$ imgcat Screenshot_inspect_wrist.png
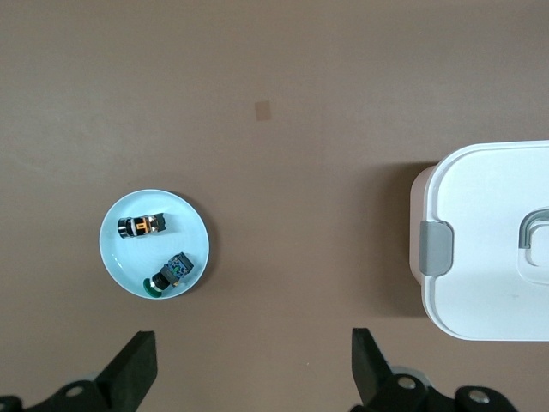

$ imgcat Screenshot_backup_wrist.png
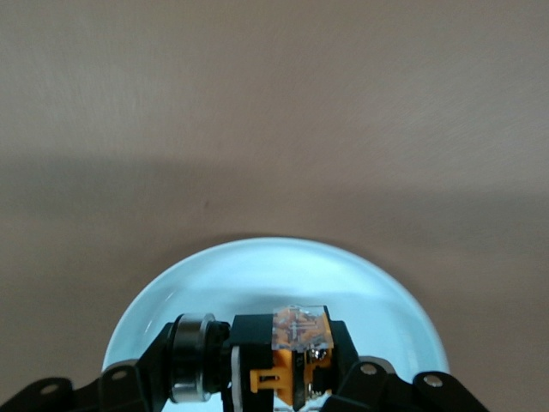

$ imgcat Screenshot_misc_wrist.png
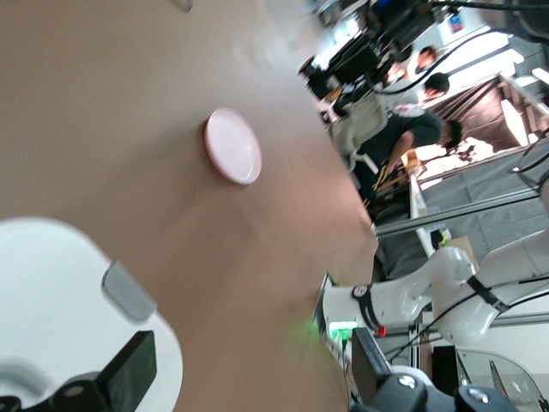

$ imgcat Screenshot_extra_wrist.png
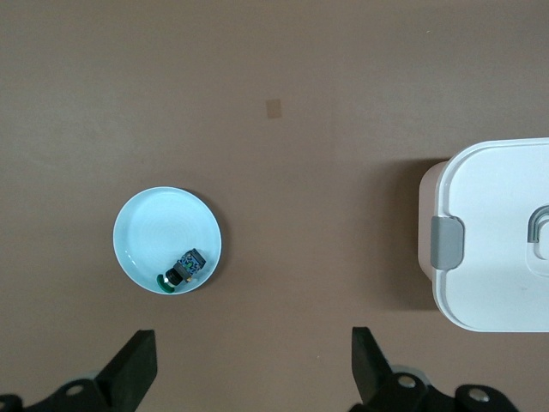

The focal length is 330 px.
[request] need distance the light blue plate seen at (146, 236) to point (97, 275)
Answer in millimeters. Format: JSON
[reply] {"result_mm": 121}
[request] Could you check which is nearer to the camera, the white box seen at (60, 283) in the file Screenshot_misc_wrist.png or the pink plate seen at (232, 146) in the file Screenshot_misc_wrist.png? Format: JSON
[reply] {"result": "white box"}
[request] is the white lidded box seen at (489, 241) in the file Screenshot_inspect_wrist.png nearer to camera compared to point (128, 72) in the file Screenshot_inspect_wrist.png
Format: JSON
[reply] {"result": true}
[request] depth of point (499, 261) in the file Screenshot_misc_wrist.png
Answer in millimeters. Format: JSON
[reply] {"result_mm": 681}
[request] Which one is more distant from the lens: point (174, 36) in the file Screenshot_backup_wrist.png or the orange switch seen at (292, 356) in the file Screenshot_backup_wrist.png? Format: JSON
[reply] {"result": "point (174, 36) in the file Screenshot_backup_wrist.png"}
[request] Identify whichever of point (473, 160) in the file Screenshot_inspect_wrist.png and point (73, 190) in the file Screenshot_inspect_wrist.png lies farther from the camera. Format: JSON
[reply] {"result": "point (73, 190) in the file Screenshot_inspect_wrist.png"}
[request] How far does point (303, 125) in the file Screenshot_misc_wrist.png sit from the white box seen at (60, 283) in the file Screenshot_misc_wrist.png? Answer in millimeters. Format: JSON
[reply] {"result_mm": 1045}
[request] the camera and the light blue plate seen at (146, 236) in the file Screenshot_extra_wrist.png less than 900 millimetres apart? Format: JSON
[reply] {"result": true}
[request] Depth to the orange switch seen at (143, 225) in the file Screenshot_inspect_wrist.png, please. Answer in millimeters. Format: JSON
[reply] {"result_mm": 524}
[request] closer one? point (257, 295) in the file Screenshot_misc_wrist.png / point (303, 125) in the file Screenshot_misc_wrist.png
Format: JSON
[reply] {"result": "point (257, 295) in the file Screenshot_misc_wrist.png"}
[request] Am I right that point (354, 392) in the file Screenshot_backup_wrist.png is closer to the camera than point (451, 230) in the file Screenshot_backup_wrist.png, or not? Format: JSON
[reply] {"result": true}
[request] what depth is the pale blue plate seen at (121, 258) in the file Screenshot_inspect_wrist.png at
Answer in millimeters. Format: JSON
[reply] {"result_mm": 569}
